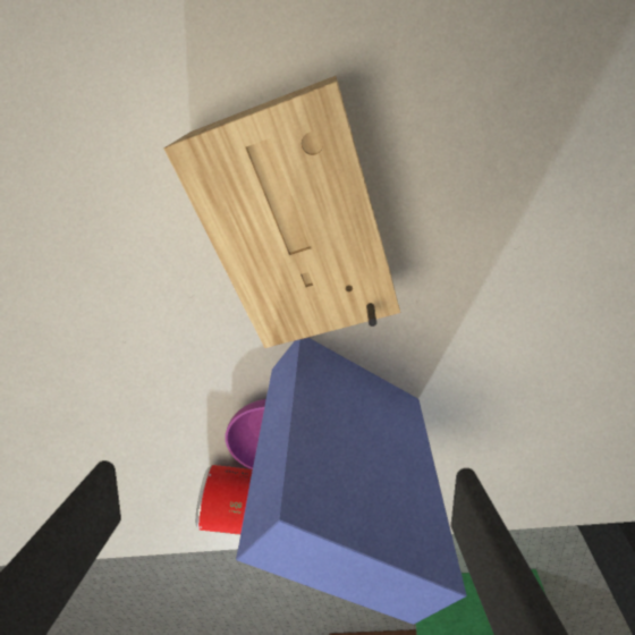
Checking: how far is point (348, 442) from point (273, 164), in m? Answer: 0.22 m
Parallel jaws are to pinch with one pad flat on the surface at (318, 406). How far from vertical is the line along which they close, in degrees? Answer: 90°
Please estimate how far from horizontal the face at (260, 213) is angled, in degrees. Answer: 0°
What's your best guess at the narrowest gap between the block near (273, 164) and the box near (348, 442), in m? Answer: 0.03 m
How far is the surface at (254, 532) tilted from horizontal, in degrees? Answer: 90°
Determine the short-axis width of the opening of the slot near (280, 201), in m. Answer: 0.02 m
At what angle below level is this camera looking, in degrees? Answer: 57°
